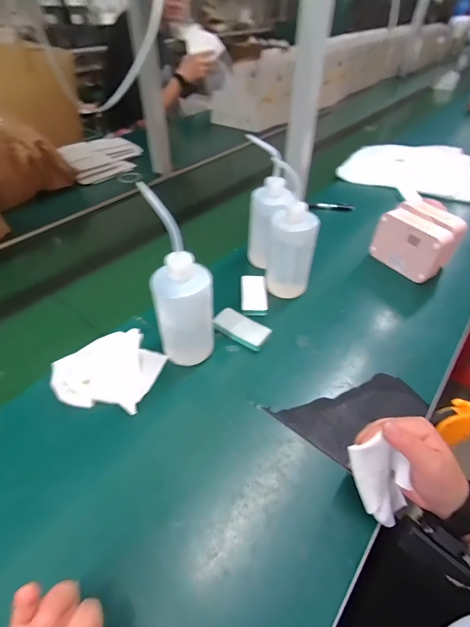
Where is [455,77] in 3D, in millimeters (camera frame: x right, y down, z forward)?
(1341, -1434, 2031)

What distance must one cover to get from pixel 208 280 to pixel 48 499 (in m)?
0.322

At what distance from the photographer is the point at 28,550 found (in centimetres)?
36.3

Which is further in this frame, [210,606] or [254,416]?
[254,416]

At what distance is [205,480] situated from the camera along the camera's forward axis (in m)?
0.399

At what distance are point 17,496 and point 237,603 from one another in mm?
271

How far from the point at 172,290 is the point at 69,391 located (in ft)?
0.634

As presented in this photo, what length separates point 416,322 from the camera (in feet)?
1.911

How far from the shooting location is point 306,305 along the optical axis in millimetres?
596

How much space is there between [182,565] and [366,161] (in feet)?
3.883

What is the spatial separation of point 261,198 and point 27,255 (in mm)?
729

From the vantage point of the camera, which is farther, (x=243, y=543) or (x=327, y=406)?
(x=327, y=406)

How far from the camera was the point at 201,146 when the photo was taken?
62.50 inches

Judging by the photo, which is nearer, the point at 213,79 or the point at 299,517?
the point at 299,517

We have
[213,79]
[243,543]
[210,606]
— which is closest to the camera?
[210,606]

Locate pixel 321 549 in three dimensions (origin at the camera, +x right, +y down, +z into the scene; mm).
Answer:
(89, 242, 343)

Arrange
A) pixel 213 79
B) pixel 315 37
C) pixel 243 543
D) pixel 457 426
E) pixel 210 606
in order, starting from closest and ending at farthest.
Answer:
pixel 210 606 → pixel 243 543 → pixel 457 426 → pixel 315 37 → pixel 213 79

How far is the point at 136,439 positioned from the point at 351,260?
553 mm

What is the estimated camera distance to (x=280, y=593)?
324 millimetres

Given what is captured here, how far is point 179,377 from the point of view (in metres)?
0.490

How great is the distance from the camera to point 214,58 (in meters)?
1.455

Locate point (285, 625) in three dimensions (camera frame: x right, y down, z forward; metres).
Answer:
(0.047, 0.287, 0.308)

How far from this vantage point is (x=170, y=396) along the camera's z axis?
466 millimetres
